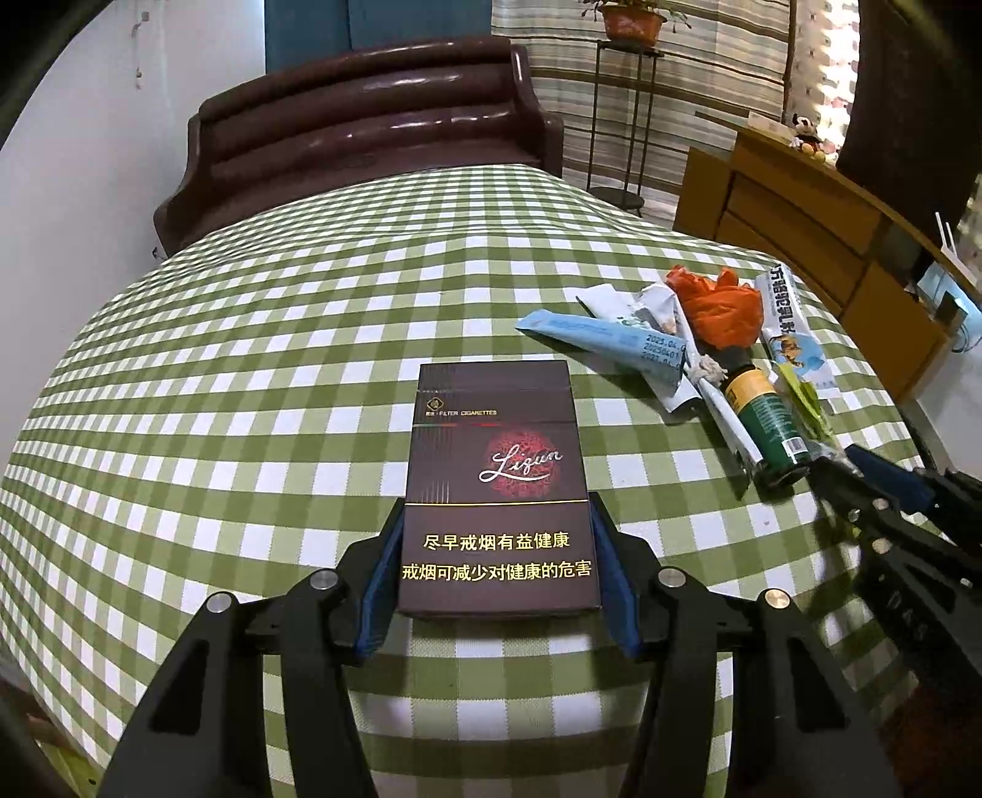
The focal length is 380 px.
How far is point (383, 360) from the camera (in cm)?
17.5
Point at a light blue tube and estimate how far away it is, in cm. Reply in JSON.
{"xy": [656, 353], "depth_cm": 14.9}
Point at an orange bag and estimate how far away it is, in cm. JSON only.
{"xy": [724, 311], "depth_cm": 16.0}
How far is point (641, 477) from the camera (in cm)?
13.5
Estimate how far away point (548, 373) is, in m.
0.13
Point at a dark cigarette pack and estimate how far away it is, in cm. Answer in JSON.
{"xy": [496, 538], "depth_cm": 9.8}
